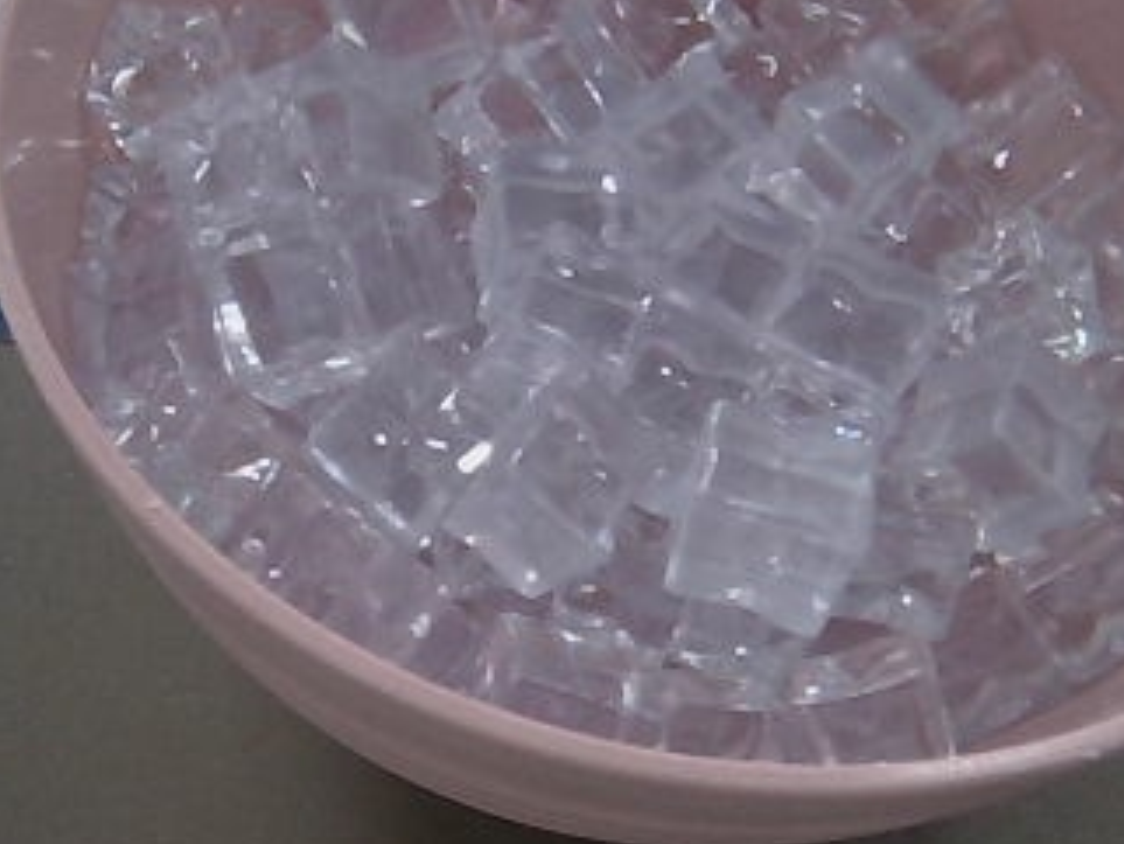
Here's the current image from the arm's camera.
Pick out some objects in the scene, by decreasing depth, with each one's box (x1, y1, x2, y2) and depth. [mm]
clear plastic ice cube: [956, 56, 1120, 214], 269 mm
clear plastic ice cube: [270, 42, 445, 203], 258 mm
clear plastic ice cube: [774, 249, 945, 403], 255 mm
clear plastic ice cube: [84, 4, 238, 151], 251 mm
clear plastic ice cube: [196, 210, 371, 406], 244 mm
clear plastic ice cube: [931, 567, 1075, 749], 242 mm
clear plastic ice cube: [308, 340, 504, 546], 242 mm
clear plastic ice cube: [445, 378, 644, 599], 239 mm
clear plastic ice cube: [480, 616, 644, 739], 231 mm
clear plastic ice cube: [665, 403, 875, 637], 231 mm
clear plastic ice cube: [788, 634, 956, 763], 219 mm

